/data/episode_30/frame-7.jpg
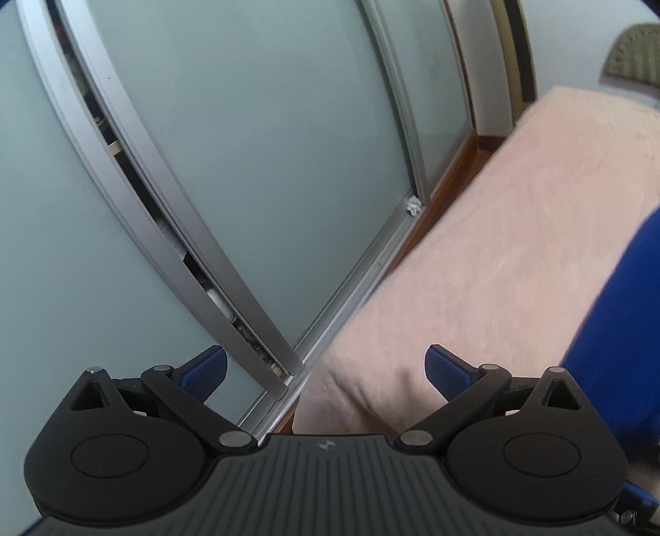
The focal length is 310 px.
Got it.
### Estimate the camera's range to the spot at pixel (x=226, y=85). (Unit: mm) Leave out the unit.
453

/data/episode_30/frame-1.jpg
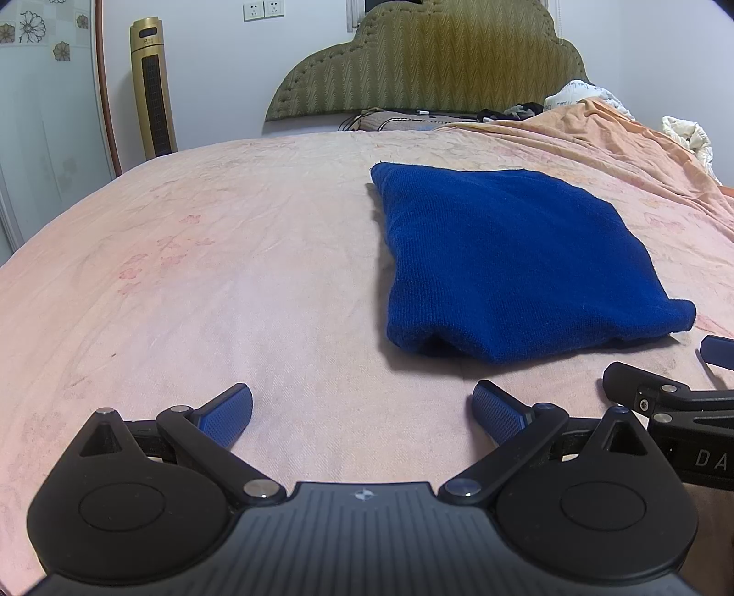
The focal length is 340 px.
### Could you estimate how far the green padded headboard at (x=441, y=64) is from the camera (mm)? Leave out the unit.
1325

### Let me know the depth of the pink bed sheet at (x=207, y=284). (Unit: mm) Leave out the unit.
209

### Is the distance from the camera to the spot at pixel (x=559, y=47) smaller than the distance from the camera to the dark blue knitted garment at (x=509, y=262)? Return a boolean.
false

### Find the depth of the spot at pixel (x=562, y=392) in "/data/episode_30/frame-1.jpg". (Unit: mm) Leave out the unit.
136

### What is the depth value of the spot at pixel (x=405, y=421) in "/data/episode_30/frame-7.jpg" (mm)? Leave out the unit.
184

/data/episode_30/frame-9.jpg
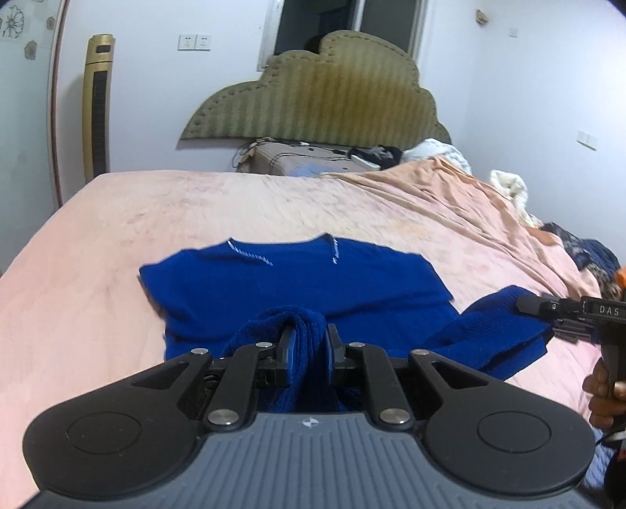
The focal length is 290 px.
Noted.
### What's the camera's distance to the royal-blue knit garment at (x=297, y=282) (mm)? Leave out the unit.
442

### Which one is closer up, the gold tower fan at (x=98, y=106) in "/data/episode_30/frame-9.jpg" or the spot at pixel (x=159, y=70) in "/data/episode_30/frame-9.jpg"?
gold tower fan at (x=98, y=106) in "/data/episode_30/frame-9.jpg"

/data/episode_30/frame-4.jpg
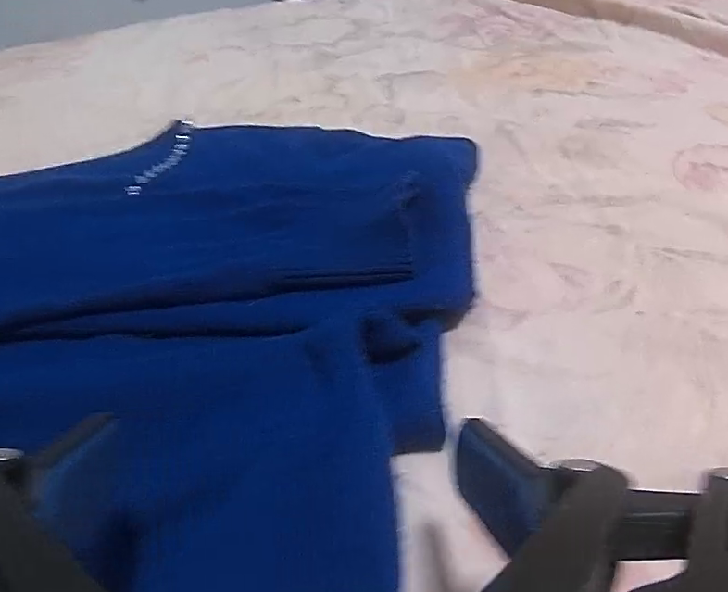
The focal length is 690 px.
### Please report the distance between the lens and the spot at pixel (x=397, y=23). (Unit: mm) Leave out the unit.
654

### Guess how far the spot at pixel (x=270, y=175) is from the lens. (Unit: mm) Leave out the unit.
386

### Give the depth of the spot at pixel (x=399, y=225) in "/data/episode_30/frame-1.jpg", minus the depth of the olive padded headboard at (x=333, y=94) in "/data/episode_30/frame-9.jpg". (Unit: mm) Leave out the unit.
-1404

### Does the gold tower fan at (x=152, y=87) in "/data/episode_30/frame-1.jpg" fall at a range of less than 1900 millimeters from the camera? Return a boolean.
true

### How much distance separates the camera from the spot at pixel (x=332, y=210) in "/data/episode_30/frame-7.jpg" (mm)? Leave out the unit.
719

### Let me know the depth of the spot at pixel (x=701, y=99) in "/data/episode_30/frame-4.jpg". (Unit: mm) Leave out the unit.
419

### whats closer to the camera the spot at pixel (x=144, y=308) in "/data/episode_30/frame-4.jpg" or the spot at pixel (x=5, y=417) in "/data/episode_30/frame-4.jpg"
spot at pixel (x=5, y=417) in "/data/episode_30/frame-4.jpg"

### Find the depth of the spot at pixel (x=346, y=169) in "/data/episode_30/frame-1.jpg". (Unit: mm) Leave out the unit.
441

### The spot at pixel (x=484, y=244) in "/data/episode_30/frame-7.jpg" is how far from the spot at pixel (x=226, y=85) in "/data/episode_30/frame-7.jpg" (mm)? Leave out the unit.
487

